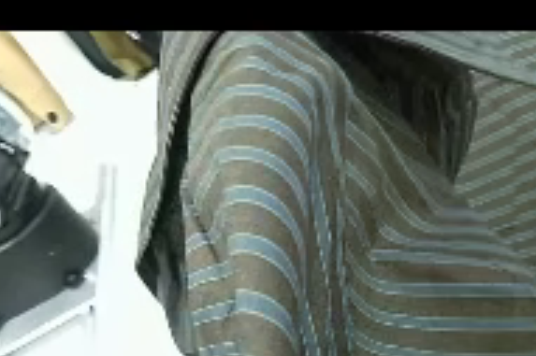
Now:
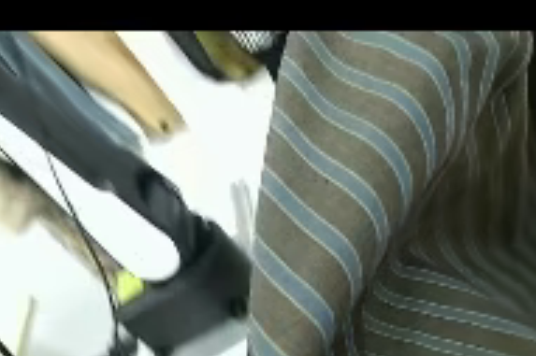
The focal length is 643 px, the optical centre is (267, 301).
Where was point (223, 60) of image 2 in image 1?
[118, 57]
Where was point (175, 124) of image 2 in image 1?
[64, 117]
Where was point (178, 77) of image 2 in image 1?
[74, 72]
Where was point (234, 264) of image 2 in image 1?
[70, 232]
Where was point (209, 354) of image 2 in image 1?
[37, 324]
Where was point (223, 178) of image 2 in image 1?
[96, 163]
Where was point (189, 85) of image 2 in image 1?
[85, 81]
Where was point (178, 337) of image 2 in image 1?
[7, 307]
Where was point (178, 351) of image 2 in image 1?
[8, 323]
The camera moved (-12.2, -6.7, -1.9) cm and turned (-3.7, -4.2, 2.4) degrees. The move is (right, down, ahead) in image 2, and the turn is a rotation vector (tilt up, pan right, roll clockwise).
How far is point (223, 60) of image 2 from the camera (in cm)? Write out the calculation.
Same point in image 1: (118, 57)
Lens distortion: small
Corrected for the turn = (118, 57) rotated by (3.7, 4.2, -2.4) degrees = (153, 18)
Shift in x = 153 − 223 = -70 px
Pixels from centre = 153 − 267 = -114 px
Depth = (focal length × move right − pixels from centre × move ahead) ÷ shift = (643 × (-12.2) − (-114) × (-1.9)) ÷ (-70) = (-7844.6 − 216.6) ÷ (-70) = -8061.2 ÷ (-70) = 115.2 cm
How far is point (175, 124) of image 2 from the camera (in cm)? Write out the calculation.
Same point in image 1: (64, 117)
Lens distortion: small
Corrected for the turn = (64, 117) rotated by (3.7, 4.2, -2.4) degrees = (103, 83)
Shift in x = 103 − 175 = -72 px
Pixels from centre = 103 − 267 = -164 px
Depth = (focal length × move right − pixels from centre × move ahead) ÷ shift = (643 × (-12.2) − (-164) × (-1.9)) ÷ (-72) = (-7844.6 − 311.6) ÷ (-72) = -8156.2 ÷ (-72) = 113.3 cm
